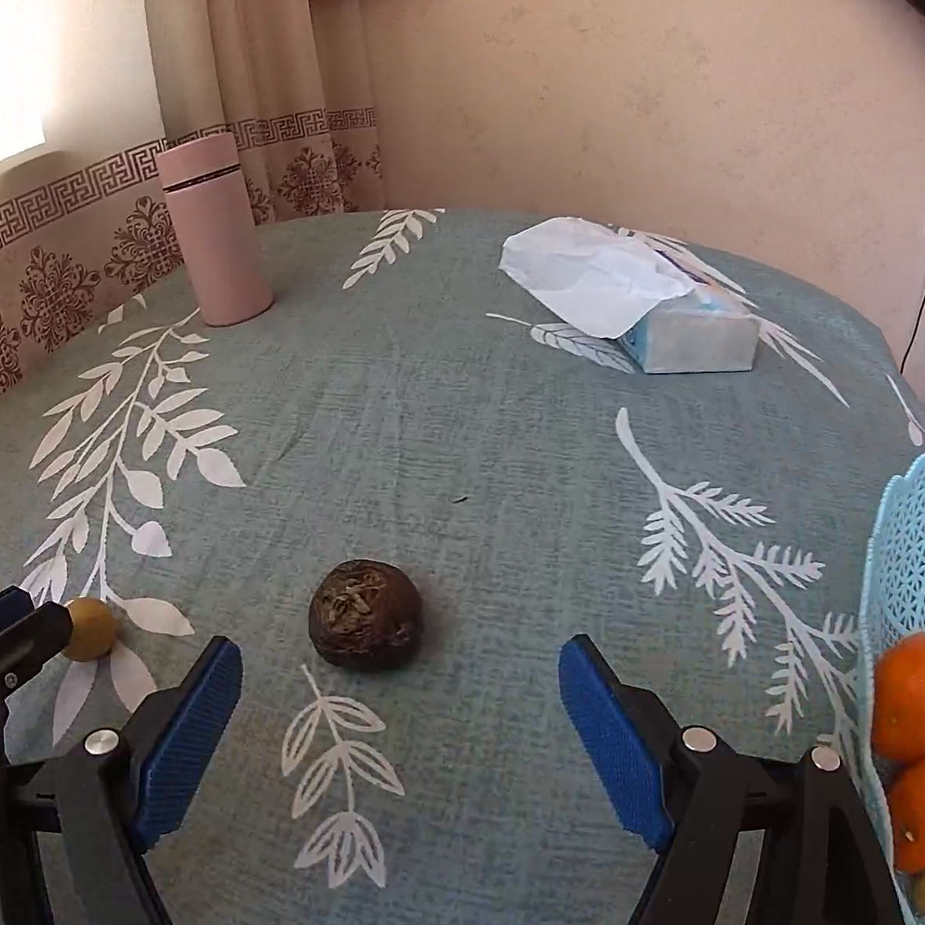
Question: Edge to edge, how wide is the dark wrinkled fruit? Reply in plain English.
Answer: Just about 0.038 m.

Question: Looking at this photo, what's the depth of the dark wrinkled fruit? Reply in plain English.
Answer: Its depth is about 0.150 m.

